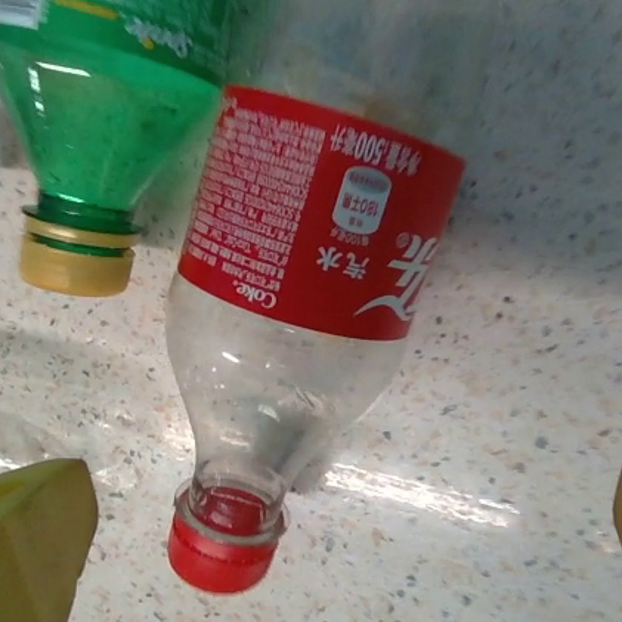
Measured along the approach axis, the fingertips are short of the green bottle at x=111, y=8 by 8 centimeters.
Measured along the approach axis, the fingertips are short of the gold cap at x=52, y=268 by 7 centimeters.
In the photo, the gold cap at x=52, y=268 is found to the left of the gripper.
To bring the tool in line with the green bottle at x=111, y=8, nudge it left.
